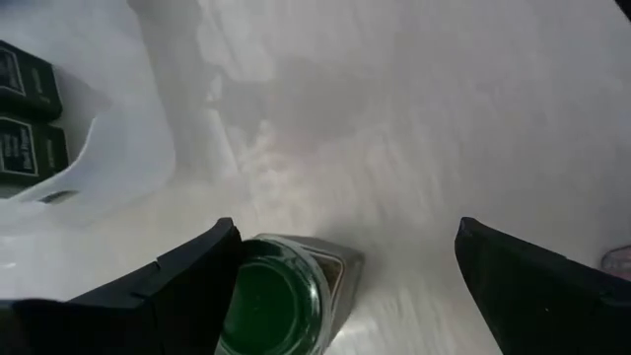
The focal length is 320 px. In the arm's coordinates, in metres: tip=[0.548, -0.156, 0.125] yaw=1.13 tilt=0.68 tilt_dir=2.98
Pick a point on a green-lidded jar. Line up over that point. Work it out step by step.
Green-lidded jar: at (281, 321)
Going straight down, the gripper lands at: (369, 255)
Gap right in the image ≈ -0.017 m
Gap up in the image ≈ -0.026 m
Image right, in the arm's axes = (cos(yaw), sin(yaw)) = (cos(1.13), sin(1.13)) = (0.427, 0.904)
Image up, in the arm's axes = (-sin(yaw), cos(yaw)) = (-0.904, 0.427)
Move = gap right × image right + gap up × image up = -0.017 × (0.427, 0.904) + (-0.026) × (-0.904, 0.427) = (0.016, -0.026) m
New position = tip + move = (0.548, -0.156) + (0.016, -0.026) = (0.564, -0.182) m
Distance to move = √(0.016² + (-0.026)²) = 0.031 m
Lined up before moving (within 0.02 m)? 0.031 ≥ 0.02, so no
